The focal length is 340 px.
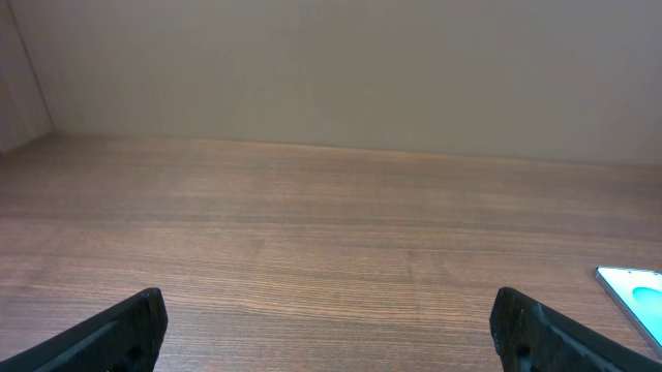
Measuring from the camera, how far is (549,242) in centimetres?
41.0

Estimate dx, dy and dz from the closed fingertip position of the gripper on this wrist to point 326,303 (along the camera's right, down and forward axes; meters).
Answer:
(-0.004, 0.075, 0.216)

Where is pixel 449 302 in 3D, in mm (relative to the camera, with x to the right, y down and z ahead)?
(113, 111, 320)

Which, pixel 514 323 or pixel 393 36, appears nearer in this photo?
pixel 514 323

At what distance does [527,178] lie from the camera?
0.56 m

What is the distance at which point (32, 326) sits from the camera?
0.28 metres

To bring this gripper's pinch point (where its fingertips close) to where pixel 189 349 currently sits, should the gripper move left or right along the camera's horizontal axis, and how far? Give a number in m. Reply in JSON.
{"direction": "left", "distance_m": 0.112}

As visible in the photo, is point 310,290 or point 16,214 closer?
point 310,290

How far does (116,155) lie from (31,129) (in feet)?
0.64

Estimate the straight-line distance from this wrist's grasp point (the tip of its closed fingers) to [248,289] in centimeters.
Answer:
24.8

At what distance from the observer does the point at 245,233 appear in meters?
0.40

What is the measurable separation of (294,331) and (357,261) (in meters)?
0.11

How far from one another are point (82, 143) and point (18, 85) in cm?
13.6

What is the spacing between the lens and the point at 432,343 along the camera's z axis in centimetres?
28.0

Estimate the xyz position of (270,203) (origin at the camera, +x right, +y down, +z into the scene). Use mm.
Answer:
(-83, 22, 457)

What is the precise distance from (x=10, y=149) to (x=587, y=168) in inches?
39.96

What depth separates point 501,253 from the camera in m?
0.39

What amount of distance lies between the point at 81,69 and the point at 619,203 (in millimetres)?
916

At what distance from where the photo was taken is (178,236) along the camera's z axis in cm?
38.5

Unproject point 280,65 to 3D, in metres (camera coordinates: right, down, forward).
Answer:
(-0.087, -0.207, 0.570)

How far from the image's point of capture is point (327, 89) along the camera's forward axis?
58.6 centimetres

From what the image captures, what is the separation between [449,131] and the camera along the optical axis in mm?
613

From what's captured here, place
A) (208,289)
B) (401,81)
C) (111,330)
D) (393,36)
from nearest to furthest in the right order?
1. (111,330)
2. (208,289)
3. (393,36)
4. (401,81)

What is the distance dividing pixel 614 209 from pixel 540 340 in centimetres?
55.5

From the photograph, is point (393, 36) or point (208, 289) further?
point (393, 36)

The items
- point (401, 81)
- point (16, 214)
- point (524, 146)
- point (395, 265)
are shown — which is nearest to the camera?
point (395, 265)

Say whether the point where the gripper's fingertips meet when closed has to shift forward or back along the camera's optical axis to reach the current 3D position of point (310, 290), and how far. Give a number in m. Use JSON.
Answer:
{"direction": "forward", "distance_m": 0.228}
